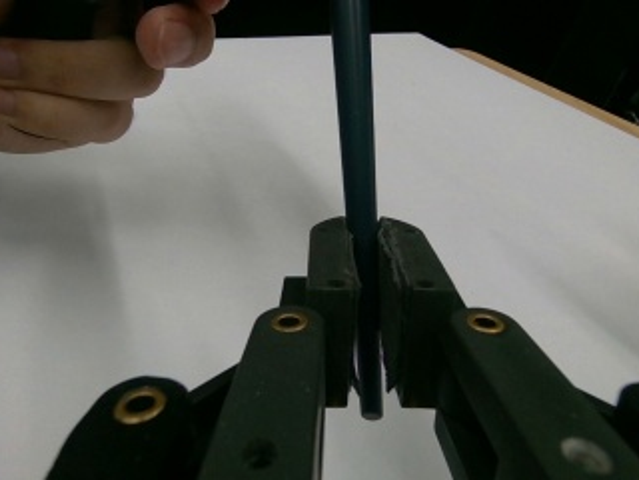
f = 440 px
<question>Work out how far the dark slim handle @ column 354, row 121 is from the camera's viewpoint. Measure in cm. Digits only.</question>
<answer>8.6</answer>
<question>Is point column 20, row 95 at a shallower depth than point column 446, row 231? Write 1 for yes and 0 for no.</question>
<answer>1</answer>
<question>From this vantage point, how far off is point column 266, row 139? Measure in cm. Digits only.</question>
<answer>30.1</answer>
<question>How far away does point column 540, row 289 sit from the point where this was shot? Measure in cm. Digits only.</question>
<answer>20.9</answer>
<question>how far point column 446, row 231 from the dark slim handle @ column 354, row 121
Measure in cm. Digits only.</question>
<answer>16.5</answer>
